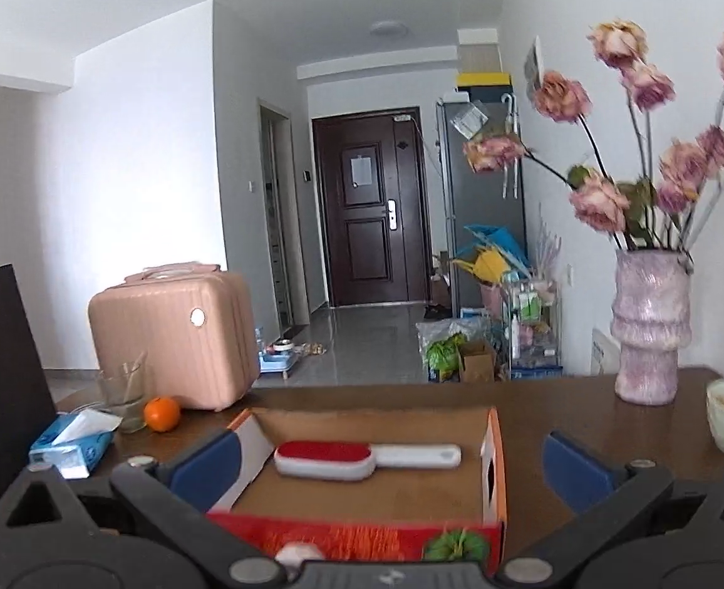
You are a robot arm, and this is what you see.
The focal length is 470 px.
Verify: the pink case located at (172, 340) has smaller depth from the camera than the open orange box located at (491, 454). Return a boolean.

False

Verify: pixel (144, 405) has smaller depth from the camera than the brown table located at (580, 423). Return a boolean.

False

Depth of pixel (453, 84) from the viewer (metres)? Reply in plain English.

From the lens, pixel (453, 84) is about 4.507 metres away.

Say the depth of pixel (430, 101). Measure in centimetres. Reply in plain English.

Pixel (430, 101) appears at a camera distance of 461.3 centimetres.

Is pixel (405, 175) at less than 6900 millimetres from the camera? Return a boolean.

True

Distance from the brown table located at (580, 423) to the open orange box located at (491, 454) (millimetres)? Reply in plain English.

Going straight from the open orange box located at (491, 454) to the brown table located at (580, 423) covers 226 millimetres.

